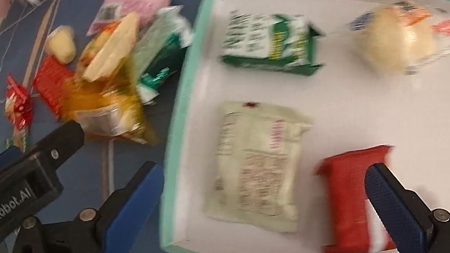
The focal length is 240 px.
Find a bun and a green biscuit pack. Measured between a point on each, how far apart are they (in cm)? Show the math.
Bun: pixel (400, 43), depth: about 14.2 cm
Green biscuit pack: pixel (270, 46), depth: about 17.2 cm
Difference across the image: about 8.7 cm
Depth difference = 17.2 - 14.2 = 3.0 cm
Total distance = sqrt(difference across the image^2 + depth difference^2) = sqrt(8.7^2 + 3.0^2) = 9.2 cm
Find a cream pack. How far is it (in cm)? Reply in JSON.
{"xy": [257, 169], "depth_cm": 15.0}
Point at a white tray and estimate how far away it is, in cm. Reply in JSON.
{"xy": [186, 90], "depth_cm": 17.3}
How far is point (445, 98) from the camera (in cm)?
16.3
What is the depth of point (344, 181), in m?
0.13
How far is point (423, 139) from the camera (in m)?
0.16
